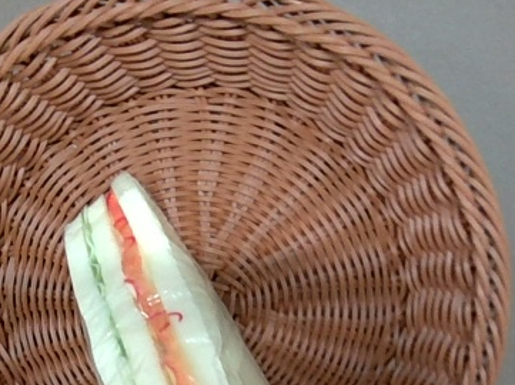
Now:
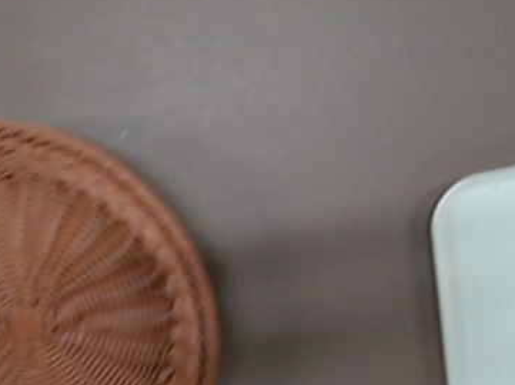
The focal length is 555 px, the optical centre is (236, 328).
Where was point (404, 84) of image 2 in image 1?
out of view
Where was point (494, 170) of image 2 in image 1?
out of view
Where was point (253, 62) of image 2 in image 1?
out of view
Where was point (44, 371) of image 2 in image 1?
hidden
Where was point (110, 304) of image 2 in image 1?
[317, 288]
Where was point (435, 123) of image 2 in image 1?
out of view
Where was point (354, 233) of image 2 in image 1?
out of view
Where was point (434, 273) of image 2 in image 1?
out of view
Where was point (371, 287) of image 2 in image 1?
out of view
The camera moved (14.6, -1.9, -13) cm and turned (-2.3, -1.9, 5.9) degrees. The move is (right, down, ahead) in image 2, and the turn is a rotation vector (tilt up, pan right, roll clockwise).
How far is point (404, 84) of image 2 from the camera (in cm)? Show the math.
In image 1: out of view, so can't triangulate
Depth: about 38.4 cm
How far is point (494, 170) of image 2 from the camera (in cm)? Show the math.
In image 1: out of view, so can't triangulate
Depth: about 39.9 cm
